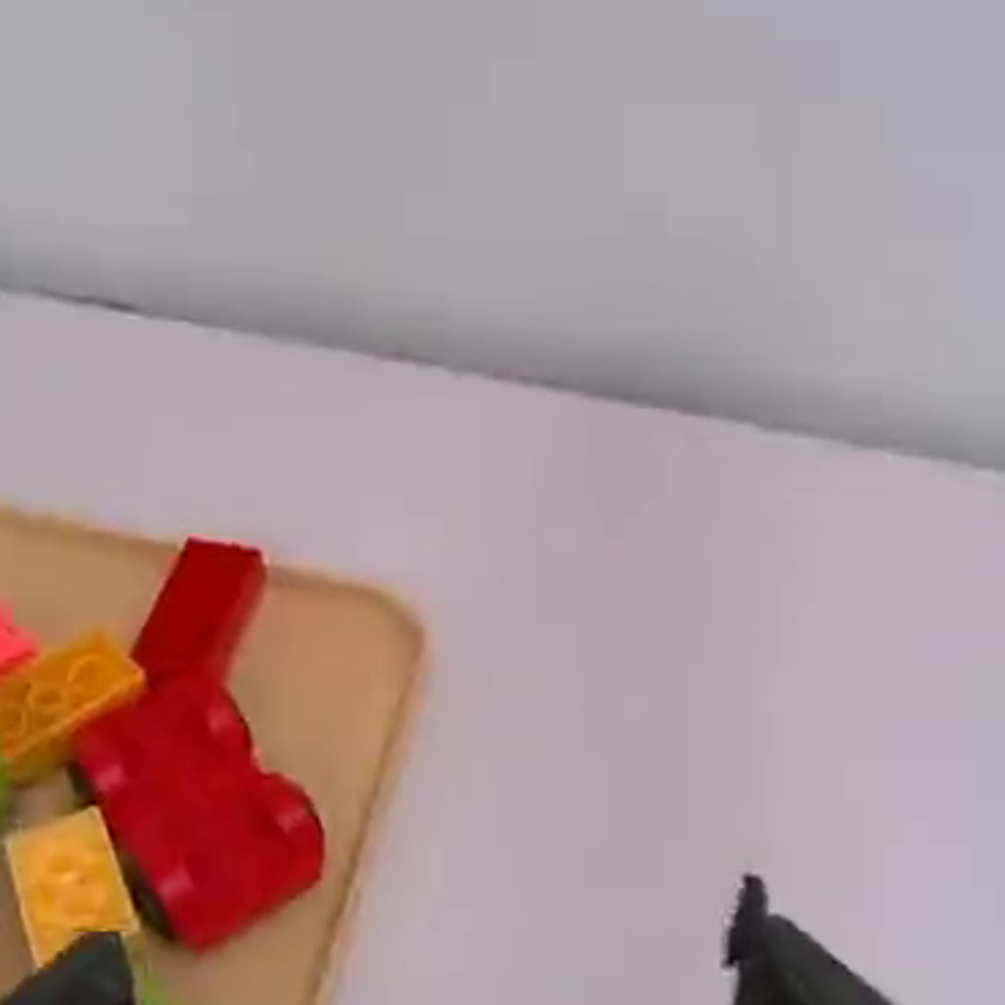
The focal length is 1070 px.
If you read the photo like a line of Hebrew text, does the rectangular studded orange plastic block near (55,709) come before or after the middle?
after
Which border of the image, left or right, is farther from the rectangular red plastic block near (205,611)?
right
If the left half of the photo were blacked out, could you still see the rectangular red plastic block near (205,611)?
no
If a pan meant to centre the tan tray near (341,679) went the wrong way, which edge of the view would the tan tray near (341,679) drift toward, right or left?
left
